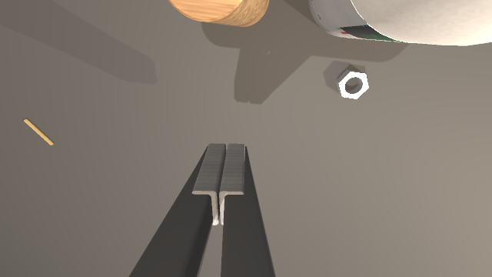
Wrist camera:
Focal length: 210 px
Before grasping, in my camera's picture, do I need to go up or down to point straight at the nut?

up

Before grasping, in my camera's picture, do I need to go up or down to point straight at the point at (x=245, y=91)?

up

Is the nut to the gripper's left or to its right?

right

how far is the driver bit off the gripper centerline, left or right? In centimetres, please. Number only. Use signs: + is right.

-19.0

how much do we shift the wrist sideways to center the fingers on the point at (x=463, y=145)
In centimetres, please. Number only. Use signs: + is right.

16.2

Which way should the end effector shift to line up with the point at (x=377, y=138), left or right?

right

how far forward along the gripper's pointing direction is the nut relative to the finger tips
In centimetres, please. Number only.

4.0

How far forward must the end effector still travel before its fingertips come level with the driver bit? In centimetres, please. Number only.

8.5

